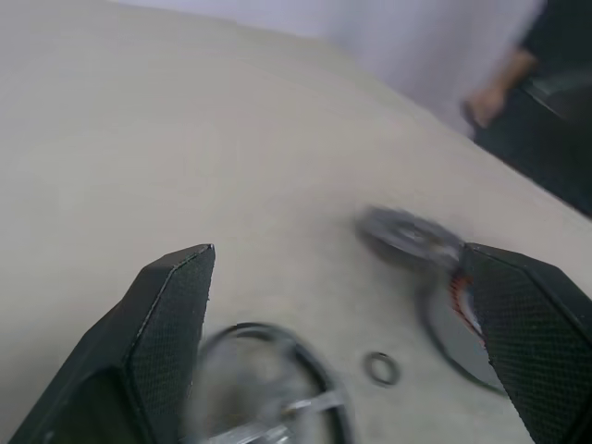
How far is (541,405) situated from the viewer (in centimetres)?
6.9

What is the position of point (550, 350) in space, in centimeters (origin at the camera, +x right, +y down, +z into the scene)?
(4.7, 2.3, 6.6)

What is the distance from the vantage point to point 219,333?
17.5cm

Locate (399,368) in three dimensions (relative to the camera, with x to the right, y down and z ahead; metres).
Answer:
(0.058, 0.082, 0.206)

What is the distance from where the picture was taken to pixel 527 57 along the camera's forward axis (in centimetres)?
89.3

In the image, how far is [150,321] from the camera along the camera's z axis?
0.063 m

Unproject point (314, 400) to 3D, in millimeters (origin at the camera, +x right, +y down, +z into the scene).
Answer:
(9, 82, 169)

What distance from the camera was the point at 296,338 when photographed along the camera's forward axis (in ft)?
0.633

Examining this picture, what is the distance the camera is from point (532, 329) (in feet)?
0.234

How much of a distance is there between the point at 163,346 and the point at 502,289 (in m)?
0.073

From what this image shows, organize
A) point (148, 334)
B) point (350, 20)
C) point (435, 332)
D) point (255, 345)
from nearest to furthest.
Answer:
point (148, 334)
point (255, 345)
point (435, 332)
point (350, 20)

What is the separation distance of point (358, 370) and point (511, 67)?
0.987 meters

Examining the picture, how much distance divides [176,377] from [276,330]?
0.121 m

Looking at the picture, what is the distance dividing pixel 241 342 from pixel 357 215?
167mm

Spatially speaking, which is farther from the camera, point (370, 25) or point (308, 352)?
point (370, 25)

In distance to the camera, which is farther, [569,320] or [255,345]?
[255,345]

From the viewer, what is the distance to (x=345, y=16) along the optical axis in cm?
84.8

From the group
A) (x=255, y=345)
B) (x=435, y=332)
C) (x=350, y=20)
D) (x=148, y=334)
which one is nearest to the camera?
(x=148, y=334)

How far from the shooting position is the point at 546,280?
7.1 cm

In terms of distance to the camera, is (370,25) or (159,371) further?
(370,25)

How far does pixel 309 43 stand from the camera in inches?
31.22
